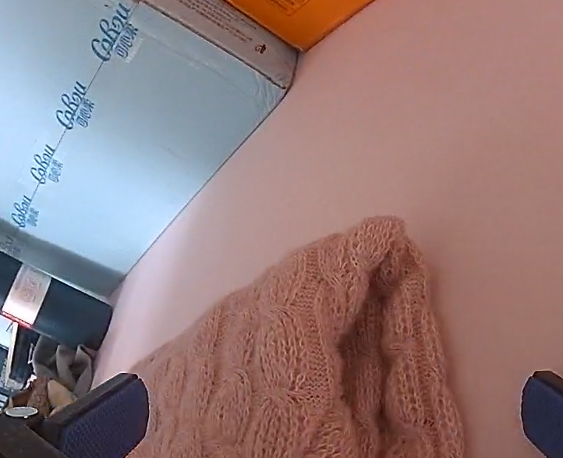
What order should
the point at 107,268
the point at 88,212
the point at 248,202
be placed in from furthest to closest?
the point at 107,268 > the point at 88,212 > the point at 248,202

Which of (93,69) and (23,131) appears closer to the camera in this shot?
(93,69)

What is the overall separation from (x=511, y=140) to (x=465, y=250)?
0.047 m

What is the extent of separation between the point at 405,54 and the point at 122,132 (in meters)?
0.278

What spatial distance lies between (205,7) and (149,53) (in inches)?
2.22

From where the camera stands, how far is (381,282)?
0.203 meters

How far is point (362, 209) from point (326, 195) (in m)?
0.044

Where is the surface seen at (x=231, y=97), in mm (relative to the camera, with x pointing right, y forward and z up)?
(-41, 465, 106)

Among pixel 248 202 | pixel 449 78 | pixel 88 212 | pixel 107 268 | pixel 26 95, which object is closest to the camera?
pixel 449 78

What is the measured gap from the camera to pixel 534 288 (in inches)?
6.59

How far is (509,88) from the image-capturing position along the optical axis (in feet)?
0.727

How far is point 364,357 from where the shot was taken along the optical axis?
19.1 cm

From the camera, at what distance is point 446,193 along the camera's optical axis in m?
0.228

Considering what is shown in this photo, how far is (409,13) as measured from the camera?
1.111 ft

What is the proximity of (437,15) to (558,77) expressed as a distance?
124 millimetres

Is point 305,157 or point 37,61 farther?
point 37,61

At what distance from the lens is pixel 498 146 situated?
0.212 meters

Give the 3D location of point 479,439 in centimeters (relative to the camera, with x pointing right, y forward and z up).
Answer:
(5.8, 15.8, -6.2)

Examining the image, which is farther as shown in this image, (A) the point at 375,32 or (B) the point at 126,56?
(B) the point at 126,56

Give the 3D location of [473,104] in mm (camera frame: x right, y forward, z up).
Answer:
(82, 239, 54)

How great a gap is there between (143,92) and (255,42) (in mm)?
100

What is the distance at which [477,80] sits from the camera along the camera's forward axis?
0.244 meters

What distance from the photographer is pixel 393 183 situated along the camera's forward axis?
266 mm
